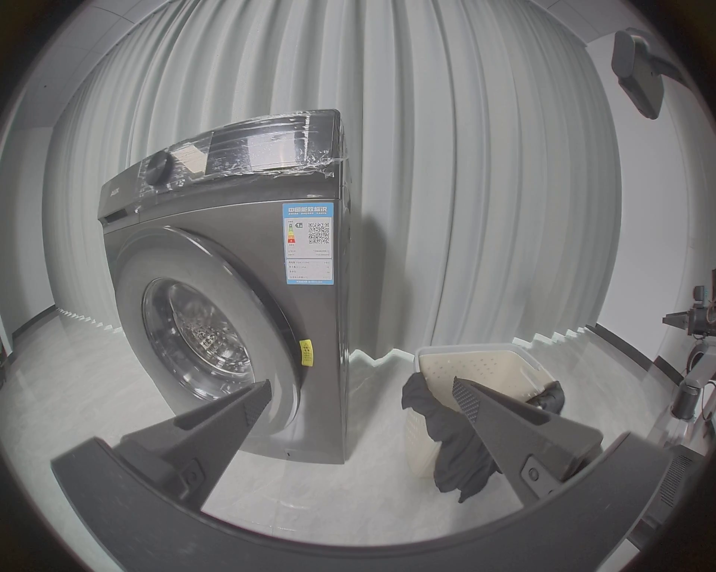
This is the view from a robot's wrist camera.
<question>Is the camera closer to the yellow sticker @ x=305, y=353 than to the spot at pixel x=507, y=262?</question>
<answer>Yep.</answer>
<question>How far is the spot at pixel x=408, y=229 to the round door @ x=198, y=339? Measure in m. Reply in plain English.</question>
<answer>roughly 0.865 metres</answer>
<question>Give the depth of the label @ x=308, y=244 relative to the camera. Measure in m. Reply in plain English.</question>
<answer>Estimated at 0.249 metres.</answer>
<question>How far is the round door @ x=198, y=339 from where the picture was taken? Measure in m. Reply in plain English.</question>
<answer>Approximately 0.407 metres.</answer>
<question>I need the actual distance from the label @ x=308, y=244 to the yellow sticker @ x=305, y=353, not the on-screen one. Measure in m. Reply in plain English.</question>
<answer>~0.179 metres</answer>
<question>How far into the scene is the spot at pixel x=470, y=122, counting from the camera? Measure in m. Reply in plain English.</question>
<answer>Depth: 0.623 metres.</answer>
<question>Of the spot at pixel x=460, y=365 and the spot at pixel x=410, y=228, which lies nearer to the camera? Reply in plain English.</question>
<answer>The spot at pixel x=460, y=365 is nearer.</answer>
